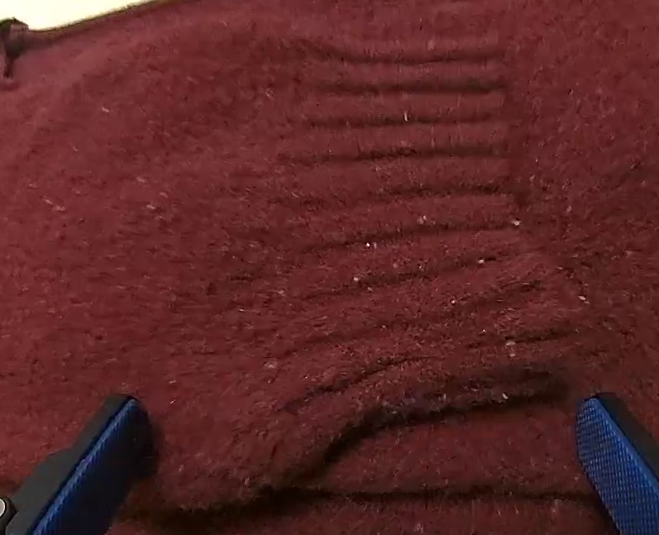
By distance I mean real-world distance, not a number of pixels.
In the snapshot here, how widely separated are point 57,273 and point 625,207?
0.17 m

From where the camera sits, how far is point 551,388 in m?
0.10

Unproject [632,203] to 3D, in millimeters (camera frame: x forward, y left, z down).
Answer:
(110, -75, -16)

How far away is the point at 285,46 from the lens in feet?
0.51

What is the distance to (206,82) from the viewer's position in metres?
0.16

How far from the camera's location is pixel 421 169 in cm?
13.0

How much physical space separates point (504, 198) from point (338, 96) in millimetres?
59

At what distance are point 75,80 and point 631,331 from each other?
0.671 feet

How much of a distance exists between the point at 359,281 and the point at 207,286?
1.60 inches

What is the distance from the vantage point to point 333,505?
0.366ft

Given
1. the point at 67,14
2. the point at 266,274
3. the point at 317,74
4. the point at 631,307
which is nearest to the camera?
the point at 631,307

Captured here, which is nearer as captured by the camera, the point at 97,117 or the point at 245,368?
the point at 245,368

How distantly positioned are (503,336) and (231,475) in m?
0.07

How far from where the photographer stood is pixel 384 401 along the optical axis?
4.37 inches

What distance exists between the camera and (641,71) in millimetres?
117

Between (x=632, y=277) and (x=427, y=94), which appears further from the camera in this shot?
(x=427, y=94)

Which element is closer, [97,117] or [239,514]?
[239,514]

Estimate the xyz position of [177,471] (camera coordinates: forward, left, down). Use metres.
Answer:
(0.114, 0.038, 0.050)

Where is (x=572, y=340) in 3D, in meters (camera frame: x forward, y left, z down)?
(0.105, -0.054, 0.017)

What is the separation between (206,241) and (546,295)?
0.293 feet

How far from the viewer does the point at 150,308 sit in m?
0.14

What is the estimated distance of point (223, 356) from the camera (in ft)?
0.41

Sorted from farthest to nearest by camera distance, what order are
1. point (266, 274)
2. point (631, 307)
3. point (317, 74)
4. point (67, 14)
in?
point (67, 14), point (317, 74), point (266, 274), point (631, 307)
